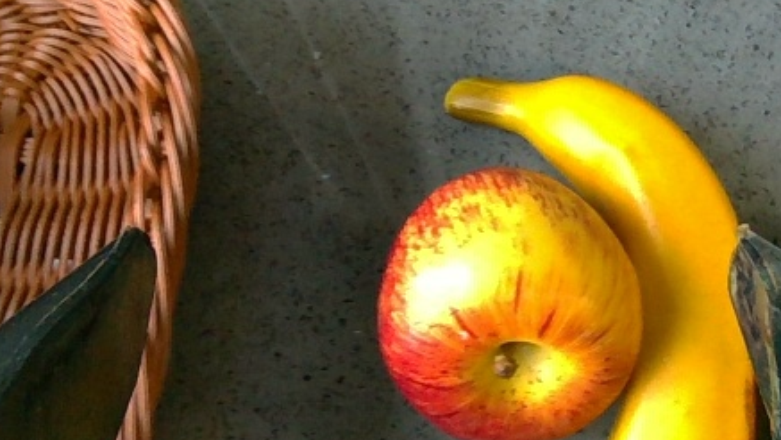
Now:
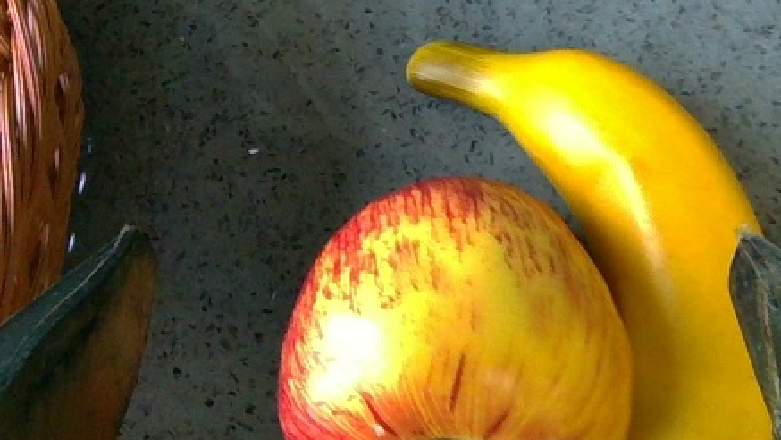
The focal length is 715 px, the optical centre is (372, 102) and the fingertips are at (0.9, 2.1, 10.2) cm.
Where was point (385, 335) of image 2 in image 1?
[463, 264]
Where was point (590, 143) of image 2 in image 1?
[594, 141]
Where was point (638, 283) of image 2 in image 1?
[640, 237]
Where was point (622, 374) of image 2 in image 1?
[632, 289]
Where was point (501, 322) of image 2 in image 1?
[544, 248]
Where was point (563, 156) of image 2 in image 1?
[574, 153]
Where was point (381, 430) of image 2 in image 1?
[466, 334]
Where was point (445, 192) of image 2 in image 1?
[492, 174]
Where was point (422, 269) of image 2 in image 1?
[484, 220]
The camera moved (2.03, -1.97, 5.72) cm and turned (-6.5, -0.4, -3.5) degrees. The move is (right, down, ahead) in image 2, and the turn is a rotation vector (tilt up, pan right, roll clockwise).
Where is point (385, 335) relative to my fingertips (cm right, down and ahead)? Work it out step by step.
Same point in image 1: (463, 264)
Lens distortion: small
Without the rotation = (463, 264) rotated by (6.5, 0.4, 3.5) degrees = (459, 186)
Shift in y = 186 - 335 = -149 px
Pixels from centre = 186 - 102 = 84 px
Depth = (focal length · move down - pixels from centre · move ahead) / shift = (715 · (-1.97) - 84 · 5.72) / (-149) = (-1408.55 - 480.48) / (-149) = -1889.03 / (-149) = 12.7 cm
Right of the camera = (x - centre x) · depth / focal length = (385 - 372) · 12.7 / 715 = 0.2 cm
Down from the camera = (y - centre y) · depth / focal length = (335 - 102) · 12.7 / 715 = 4.1 cm
From the fingertips = (right, down, depth) - fingertips = (0.2, 4.1, 12.7) - (0.9, 2.1, 10.2) = (-0.7, 2.0, 2.5) cm
Between the fingers? no
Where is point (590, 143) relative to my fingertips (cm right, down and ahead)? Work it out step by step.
Same point in image 1: (594, 141)
Lens distortion: small
Without the rotation = (594, 141) rotated by (6.5, 0.4, 3.5) degrees = (599, 74)
Shift in y = 74 - 143 = -69 px
Pixels from centre = 74 - 102 = -28 px
Depth = (focal length · move down - pixels from centre · move ahead) / shift = (715 · (-1.97) - (-28) · 5.72) / (-69) = (-1408.55 - (-160.16)) / (-69) = -1248.39 / (-69) = 18.1 cm
Right of the camera = (x - centre x) · depth / focal length = (590 - 372) · 18.1 / 715 = 5.5 cm
Down from the camera = (y - centre y) · depth / focal length = (143 - 102) · 18.1 / 715 = 1.0 cm
From the fingertips = (right, down, depth) - fingertips = (5.5, 1.0, 18.1) - (0.9, 2.1, 10.2) = (4.6, -1.1, 7.9) cm
Between the fingers? no
